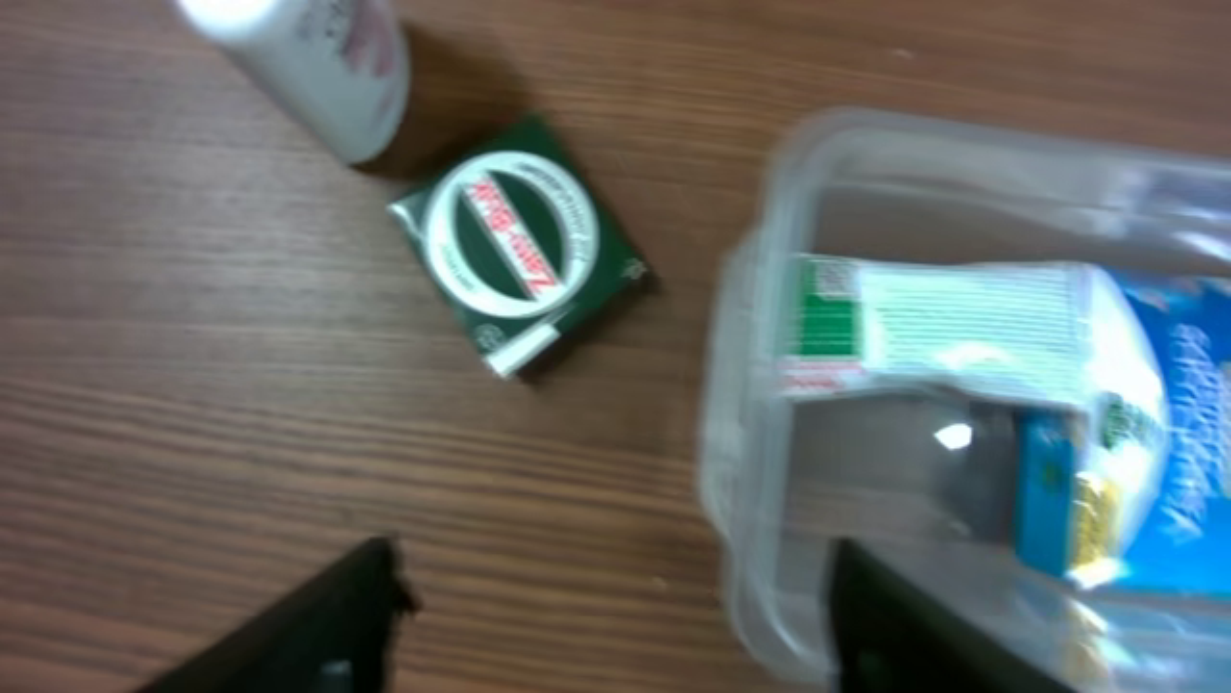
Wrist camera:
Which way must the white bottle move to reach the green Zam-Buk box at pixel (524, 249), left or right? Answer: right
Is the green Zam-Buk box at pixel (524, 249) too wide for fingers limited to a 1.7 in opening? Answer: yes
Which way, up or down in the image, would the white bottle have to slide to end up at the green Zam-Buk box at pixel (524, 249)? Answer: down
